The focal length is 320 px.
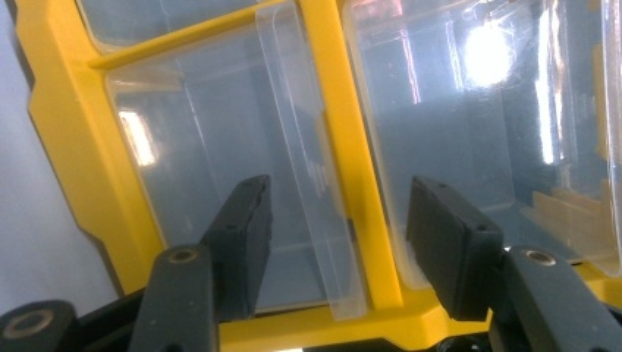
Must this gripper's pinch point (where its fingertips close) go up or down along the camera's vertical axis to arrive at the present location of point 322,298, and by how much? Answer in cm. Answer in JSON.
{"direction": "down", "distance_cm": 4.3}

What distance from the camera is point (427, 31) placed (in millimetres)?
115

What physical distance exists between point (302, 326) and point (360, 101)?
91mm

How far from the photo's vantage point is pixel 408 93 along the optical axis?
0.391ft

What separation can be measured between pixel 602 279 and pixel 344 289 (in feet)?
0.299

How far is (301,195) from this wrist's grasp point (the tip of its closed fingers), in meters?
0.012

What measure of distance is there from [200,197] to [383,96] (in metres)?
0.083

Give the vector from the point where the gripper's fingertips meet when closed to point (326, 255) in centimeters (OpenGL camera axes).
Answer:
(-0.3, -2.1, -0.4)

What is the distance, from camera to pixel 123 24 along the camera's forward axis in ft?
0.394

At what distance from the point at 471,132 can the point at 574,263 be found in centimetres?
5.7

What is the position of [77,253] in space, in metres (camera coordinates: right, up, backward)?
(-0.092, -0.030, -0.124)

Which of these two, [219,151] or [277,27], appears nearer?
[277,27]

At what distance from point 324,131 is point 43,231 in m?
0.108

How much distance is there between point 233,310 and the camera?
7.6cm

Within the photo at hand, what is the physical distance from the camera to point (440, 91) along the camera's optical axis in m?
0.120

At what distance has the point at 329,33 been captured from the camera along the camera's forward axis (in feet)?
0.346

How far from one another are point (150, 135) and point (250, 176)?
0.148ft

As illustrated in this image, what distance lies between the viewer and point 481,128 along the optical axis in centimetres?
12.2

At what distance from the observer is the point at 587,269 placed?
0.386ft

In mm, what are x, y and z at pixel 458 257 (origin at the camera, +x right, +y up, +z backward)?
(34, -18, -73)

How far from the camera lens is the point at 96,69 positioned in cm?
12.0

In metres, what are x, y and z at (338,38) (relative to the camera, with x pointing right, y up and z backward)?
(0.010, 0.046, -0.106)

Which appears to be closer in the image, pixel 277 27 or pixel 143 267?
pixel 277 27

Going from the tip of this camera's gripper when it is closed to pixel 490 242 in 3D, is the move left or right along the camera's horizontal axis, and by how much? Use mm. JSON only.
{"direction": "right", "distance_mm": 31}
